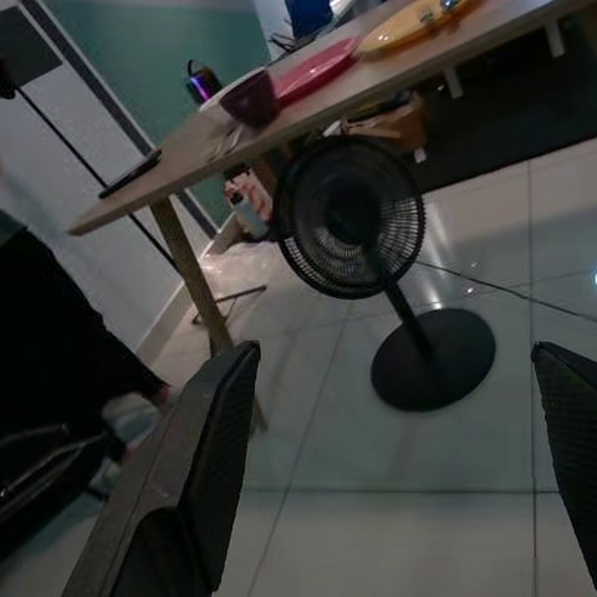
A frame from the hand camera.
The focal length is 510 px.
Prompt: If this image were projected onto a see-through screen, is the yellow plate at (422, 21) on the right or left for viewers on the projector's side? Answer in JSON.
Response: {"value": "right"}

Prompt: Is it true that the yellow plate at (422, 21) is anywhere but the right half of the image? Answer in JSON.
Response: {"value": "no"}

